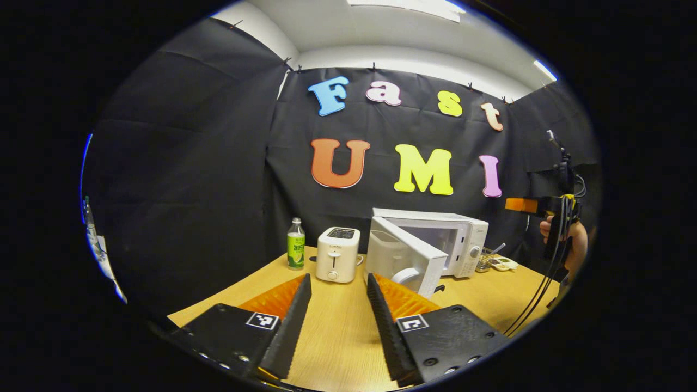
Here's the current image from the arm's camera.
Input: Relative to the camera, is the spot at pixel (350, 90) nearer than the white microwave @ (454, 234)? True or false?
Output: False
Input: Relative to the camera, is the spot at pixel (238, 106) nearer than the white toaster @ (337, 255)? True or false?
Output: False
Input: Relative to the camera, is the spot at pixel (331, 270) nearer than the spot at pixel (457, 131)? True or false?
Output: True
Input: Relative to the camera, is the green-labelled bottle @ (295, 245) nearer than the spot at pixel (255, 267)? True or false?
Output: True
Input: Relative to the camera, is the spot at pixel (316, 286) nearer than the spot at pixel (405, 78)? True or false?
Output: True
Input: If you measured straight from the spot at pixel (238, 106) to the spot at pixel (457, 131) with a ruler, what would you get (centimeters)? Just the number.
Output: 121.6
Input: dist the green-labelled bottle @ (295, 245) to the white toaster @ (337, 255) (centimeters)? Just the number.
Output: 14.4
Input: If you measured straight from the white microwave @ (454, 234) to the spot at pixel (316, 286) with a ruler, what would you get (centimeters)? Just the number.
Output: 46.3
